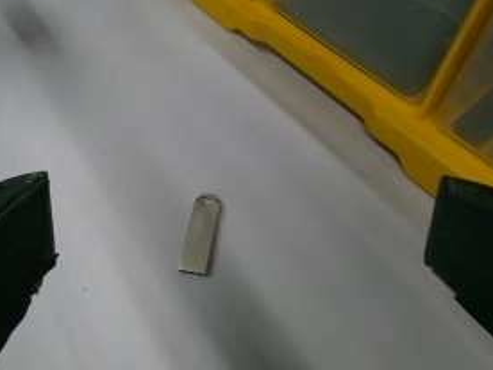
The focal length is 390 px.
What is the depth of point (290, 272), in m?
0.168
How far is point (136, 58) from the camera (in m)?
0.261
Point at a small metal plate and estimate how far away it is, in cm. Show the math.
Pixel: (206, 210)
Endpoints: (192, 273), (210, 195)
Size in the image = sqrt((210 - 192)^2 + (273 - 195)^2) = 80 px
Actual size ≈ 3.9 cm
Depth = focal length * actual size / size in the image = 390 * 3.9 / 80 = 19.0 cm
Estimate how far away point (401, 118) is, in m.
0.179
